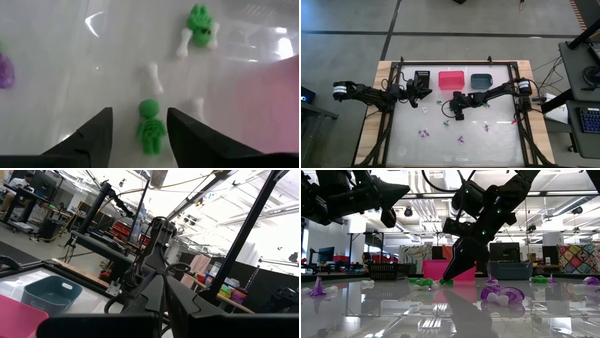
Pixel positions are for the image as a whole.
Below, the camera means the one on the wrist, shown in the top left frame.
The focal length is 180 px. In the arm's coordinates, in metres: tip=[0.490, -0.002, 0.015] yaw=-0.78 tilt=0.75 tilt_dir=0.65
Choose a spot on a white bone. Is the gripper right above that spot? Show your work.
White bone: at (153, 78)
Spot straight below the gripper: (142, 121)
Offset right in the picture ≈ 0.010 m
Offset up in the picture ≈ 0.031 m
Picture right, in the arm's axes = (cos(yaw), sin(yaw)) = (cos(-0.78), sin(-0.78)) = (0.711, -0.703)
Picture up, in the arm's axes = (-sin(yaw), cos(yaw)) = (0.703, 0.711)
Move = offset right × picture right + offset up × picture up = 0.010 × (0.711, -0.703) + 0.031 × (0.703, 0.711) = (0.029, 0.015) m
Target = tip + move = (0.490, -0.002) + (0.029, 0.015) = (0.519, 0.013) m
Distance to move = √(0.029² + 0.015²) = 0.033 m
Lined up (within 0.02 m)? 0.033 ≥ 0.02, so no
